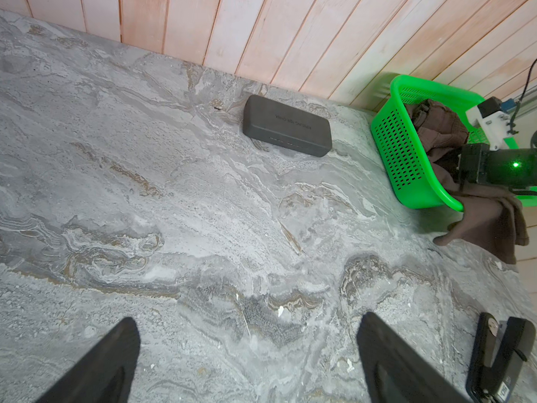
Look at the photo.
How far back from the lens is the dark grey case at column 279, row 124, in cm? 41.5 cm
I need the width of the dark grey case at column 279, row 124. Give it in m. 0.068 m
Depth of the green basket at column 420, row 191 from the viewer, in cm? 44.7 cm
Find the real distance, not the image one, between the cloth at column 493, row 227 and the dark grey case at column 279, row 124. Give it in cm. 41.6 cm
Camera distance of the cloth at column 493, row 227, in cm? 44.8 cm
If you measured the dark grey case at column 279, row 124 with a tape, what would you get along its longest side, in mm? 161 mm
